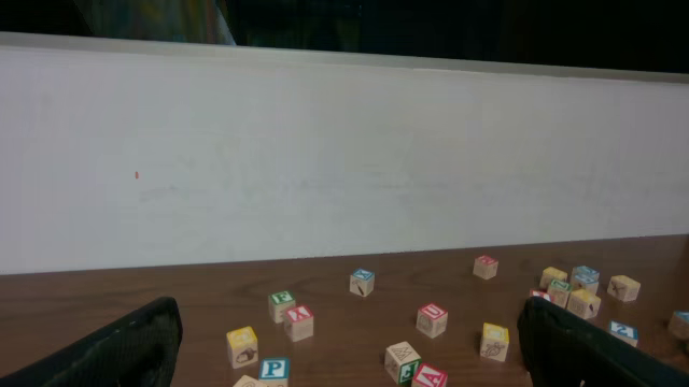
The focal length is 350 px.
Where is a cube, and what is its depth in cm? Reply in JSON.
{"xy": [242, 340], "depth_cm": 41.1}
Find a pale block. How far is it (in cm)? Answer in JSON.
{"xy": [622, 288], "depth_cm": 57.5}
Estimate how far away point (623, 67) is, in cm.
76.0
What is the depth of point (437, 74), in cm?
62.9
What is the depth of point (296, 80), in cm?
58.2
